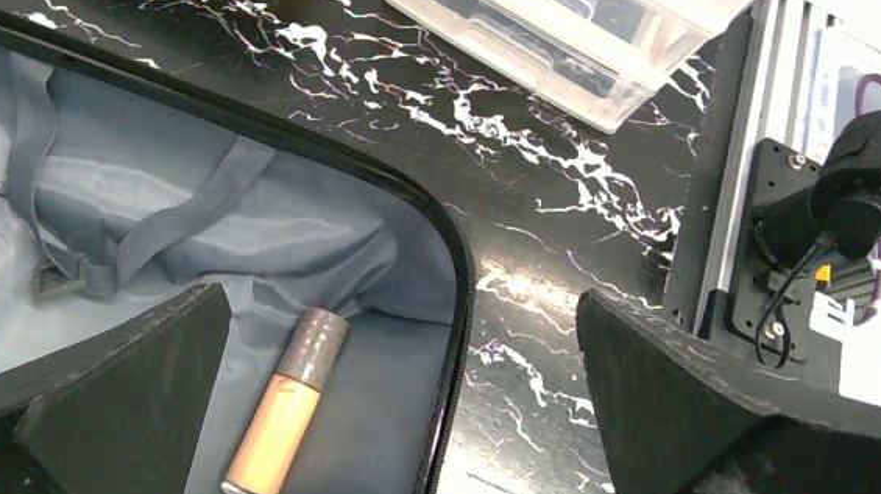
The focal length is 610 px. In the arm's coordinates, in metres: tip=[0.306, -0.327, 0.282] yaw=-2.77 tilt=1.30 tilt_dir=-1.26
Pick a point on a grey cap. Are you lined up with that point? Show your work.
Grey cap: pixel (318, 335)
Where the gripper would land if lowered straight down: (312, 418)
Error right in the image ≈ 0.000 m
Error up in the image ≈ 0.048 m
Image right, in the arm's axes = (cos(yaw), sin(yaw)) = (cos(-2.77), sin(-2.77)) = (-0.932, -0.363)
Image up, in the arm's axes = (-sin(yaw), cos(yaw)) = (0.363, -0.932)
Move = error right * image right + error up * image up = 0.000 * (-0.932, -0.363) + 0.048 * (0.363, -0.932) = (0.017, -0.045) m
Target = tip + move = (0.306, -0.327) + (0.017, -0.045) = (0.323, -0.372) m
Length of the move = sqrt(0.017^2 + (-0.045)^2) = 0.048 m
Lined up (within 0.02 m)? 0.048 >= 0.02, so no
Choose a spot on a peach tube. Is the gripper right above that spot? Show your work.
Peach tube: pixel (259, 466)
Where the gripper would land if lowered straight down: (312, 418)
Error right in the image ≈ -0.028 m
Error up in the image ≈ -0.028 m
Image right, in the arm's axes = (cos(yaw), sin(yaw)) = (cos(-2.77), sin(-2.77)) = (-0.932, -0.363)
Image up, in the arm's axes = (-sin(yaw), cos(yaw)) = (0.363, -0.932)
Move = error right * image right + error up * image up = -0.028 * (-0.932, -0.363) + (-0.028) * (0.363, -0.932) = (0.016, 0.036) m
Target = tip + move = (0.306, -0.327) + (0.016, 0.036) = (0.322, -0.291) m
Length of the move = sqrt(0.016^2 + 0.036^2) = 0.039 m
Lined up (within 0.02 m)? 0.039 >= 0.02, so no
